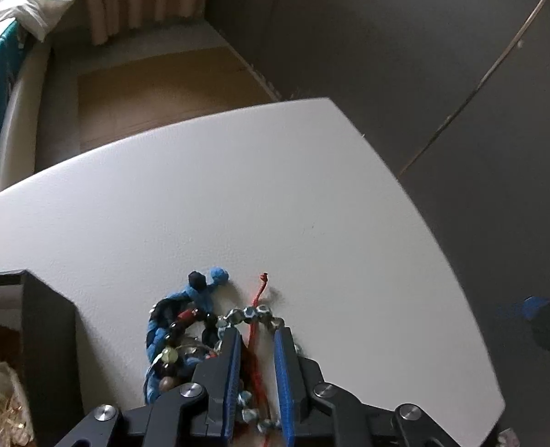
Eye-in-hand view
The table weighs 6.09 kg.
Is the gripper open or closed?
Partly open
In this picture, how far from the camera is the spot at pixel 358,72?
approximately 63.4 centimetres
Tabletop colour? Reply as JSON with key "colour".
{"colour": "white"}
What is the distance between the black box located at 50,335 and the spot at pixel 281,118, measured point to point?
approximately 23.3 centimetres
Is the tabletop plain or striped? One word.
Plain
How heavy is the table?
The table weighs 6.09 kg.
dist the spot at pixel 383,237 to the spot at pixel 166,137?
approximately 18.3 centimetres
